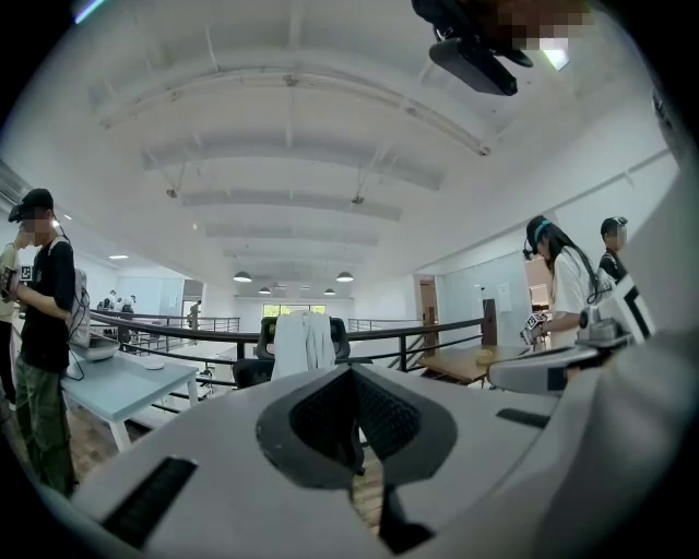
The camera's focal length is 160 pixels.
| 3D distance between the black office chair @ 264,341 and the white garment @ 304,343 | 0.23 m |
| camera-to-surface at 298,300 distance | 6.61 m |
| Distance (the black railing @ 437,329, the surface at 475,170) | 2.85 m |
